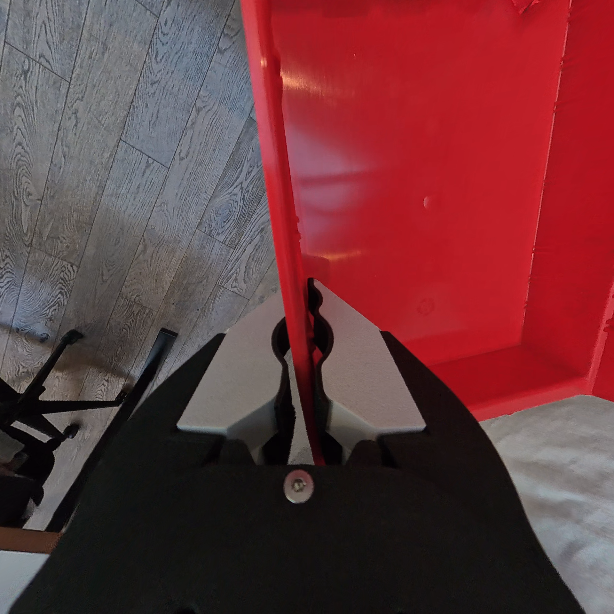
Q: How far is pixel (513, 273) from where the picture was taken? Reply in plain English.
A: The camera is separated from pixel (513, 273) by 20.2 centimetres.
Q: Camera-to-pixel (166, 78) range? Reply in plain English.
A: In camera coordinates, pixel (166, 78) has a depth of 83.5 centimetres.
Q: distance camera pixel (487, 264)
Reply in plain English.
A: From the look of it, pixel (487, 264) is 19.6 centimetres from the camera.
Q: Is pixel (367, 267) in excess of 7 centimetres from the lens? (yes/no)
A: yes
